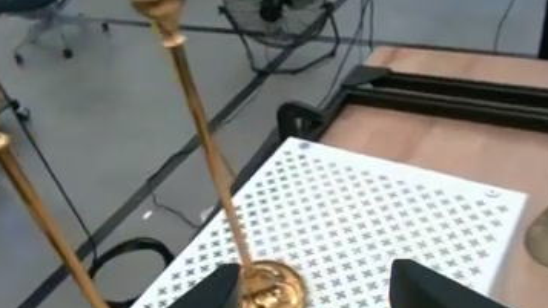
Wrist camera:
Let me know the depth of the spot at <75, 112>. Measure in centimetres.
277
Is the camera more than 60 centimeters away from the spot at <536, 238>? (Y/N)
N
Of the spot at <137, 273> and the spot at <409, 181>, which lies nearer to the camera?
spot at <409, 181>
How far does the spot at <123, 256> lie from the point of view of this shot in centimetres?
176
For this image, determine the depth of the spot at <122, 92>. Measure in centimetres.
284
